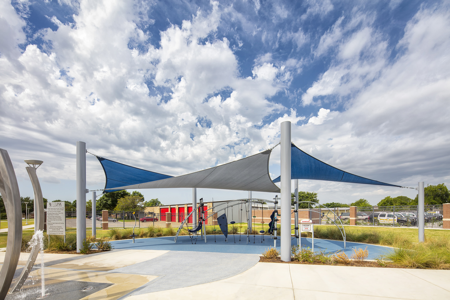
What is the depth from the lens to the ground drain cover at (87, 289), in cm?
435.4
